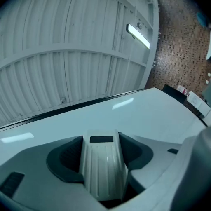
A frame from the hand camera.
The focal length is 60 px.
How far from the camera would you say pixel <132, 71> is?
1974mm.
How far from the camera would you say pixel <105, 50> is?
998mm.
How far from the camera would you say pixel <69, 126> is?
111mm.
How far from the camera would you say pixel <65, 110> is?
141mm.
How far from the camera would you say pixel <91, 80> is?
1349mm.
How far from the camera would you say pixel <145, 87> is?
2317mm.
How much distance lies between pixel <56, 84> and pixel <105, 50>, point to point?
1172mm.
